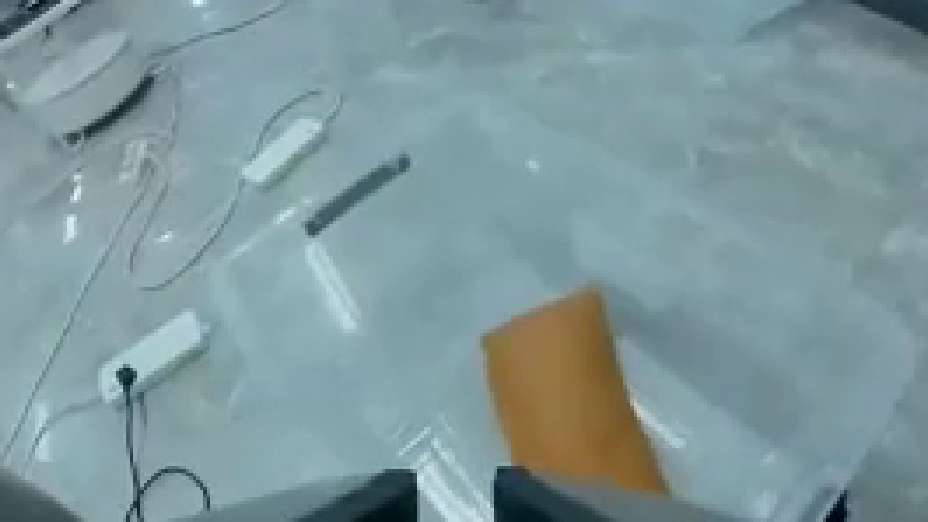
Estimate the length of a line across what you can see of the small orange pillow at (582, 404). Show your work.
Physical size ≈ 15.5 cm
Opposite edges: (505, 430), (624, 390)
Size in pixels = sqrt((624 - 505)^2 + (430 - 390)^2) = 126 px
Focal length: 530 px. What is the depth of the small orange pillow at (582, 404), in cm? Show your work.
Depth = focal length * physical size / size in pixels = 530 * 15.5 / 126 = 65.2 cm
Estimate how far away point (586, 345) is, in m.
0.647
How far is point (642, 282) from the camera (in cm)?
79.7
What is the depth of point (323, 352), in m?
0.852
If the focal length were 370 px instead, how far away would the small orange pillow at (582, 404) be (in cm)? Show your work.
Depth = focal length * physical size / size in pixels = 370 * 15.5 / 126 = 45.5 cm
